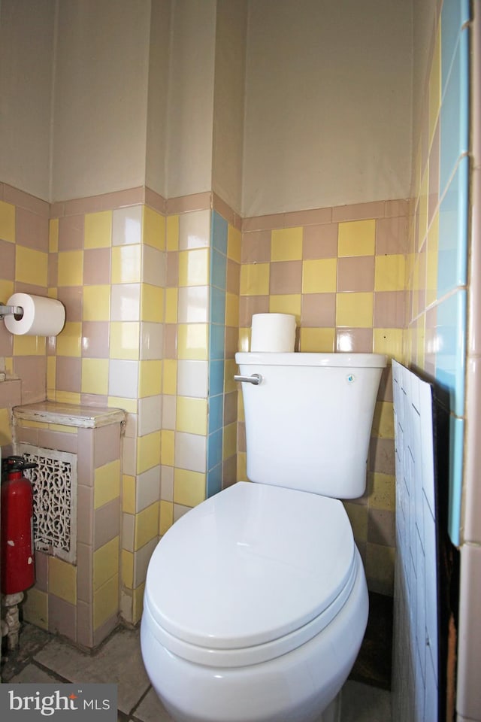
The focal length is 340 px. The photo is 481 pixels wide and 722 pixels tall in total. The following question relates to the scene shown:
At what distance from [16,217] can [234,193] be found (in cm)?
74

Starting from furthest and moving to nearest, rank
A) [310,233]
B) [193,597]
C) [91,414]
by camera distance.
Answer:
1. [310,233]
2. [91,414]
3. [193,597]

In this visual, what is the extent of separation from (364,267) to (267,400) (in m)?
0.55

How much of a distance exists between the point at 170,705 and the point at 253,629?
0.59 ft

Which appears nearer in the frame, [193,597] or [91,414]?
[193,597]

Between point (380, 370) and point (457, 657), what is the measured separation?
71cm

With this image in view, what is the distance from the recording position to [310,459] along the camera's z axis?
1.02 m

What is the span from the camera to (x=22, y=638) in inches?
40.8

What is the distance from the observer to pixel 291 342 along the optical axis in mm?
1145

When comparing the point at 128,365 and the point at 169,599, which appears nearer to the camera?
the point at 169,599

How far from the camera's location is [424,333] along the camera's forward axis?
598 mm

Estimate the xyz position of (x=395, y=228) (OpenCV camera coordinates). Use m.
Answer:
(0.50, -0.43, 1.10)

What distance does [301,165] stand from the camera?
1.22 m

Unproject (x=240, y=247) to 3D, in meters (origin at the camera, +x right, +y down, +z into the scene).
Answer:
(0.00, -0.43, 1.30)

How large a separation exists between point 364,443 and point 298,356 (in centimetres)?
32

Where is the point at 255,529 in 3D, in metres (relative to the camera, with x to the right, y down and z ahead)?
(0.03, 0.38, 0.76)

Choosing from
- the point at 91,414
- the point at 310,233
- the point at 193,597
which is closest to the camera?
the point at 193,597

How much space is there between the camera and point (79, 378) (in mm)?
1173

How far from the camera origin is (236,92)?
4.07ft

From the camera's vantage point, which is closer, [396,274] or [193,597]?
[193,597]

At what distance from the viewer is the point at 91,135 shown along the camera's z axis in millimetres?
1148

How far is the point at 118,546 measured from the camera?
1.09 metres

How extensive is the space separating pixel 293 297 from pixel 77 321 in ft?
2.52
